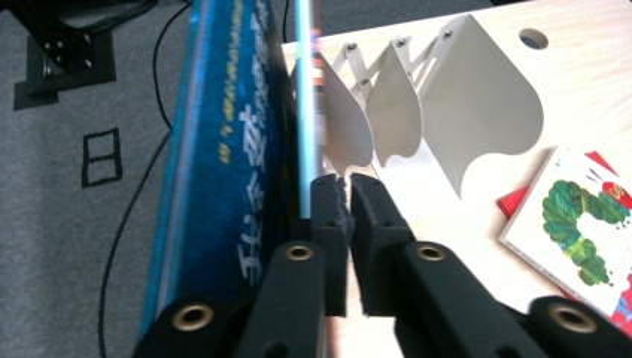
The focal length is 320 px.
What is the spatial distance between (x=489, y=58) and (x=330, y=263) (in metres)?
0.298

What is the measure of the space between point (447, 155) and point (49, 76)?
139.2 cm

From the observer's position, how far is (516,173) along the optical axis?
0.432 metres

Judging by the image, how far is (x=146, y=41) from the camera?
4.178 ft

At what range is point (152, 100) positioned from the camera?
45.81 inches

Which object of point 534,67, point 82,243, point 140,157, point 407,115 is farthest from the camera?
point 140,157

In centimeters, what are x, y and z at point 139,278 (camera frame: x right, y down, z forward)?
(-50.5, 28.2, 91.8)

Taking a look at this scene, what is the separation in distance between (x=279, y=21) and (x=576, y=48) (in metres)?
1.155

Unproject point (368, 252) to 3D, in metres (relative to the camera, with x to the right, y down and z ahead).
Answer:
(0.014, 0.019, 0.085)

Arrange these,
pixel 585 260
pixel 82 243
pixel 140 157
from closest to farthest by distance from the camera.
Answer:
pixel 585 260, pixel 82 243, pixel 140 157

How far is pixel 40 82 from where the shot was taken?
3.741 feet

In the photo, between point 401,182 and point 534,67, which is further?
point 534,67

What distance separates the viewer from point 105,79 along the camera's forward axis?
117.1 centimetres

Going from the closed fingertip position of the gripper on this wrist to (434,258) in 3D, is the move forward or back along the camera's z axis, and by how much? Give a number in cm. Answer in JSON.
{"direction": "back", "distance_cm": 4.0}

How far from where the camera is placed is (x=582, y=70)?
0.521 metres

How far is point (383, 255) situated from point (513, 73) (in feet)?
0.895

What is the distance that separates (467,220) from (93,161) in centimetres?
113.0

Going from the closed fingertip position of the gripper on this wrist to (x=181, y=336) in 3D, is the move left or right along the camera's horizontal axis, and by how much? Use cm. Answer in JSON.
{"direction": "left", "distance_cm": 3.3}

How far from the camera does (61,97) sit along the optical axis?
3.737 feet

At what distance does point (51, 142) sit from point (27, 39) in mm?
498

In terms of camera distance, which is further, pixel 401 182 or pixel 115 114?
pixel 115 114

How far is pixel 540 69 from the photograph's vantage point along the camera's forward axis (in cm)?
51.5

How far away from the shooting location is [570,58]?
1.742ft

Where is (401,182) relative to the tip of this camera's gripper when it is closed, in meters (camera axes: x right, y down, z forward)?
(0.100, -0.003, 0.299)

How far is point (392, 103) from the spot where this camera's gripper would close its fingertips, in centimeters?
24.8

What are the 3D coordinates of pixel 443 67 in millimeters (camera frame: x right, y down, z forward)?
(142, -124, 359)

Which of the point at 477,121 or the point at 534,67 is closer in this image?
the point at 477,121
